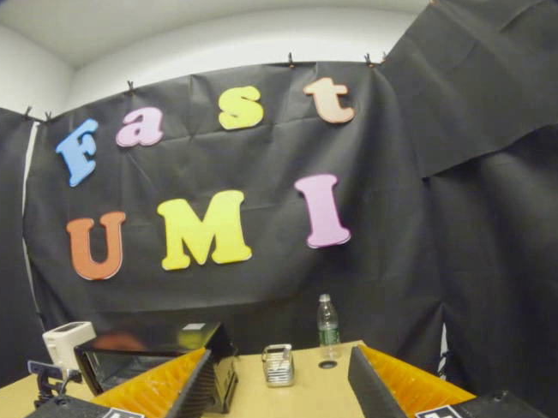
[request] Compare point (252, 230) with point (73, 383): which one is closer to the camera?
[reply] Point (73, 383).
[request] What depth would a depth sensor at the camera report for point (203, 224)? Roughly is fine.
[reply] Approximately 104 centimeters.
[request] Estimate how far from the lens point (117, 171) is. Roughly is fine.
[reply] Approximately 108 centimeters.
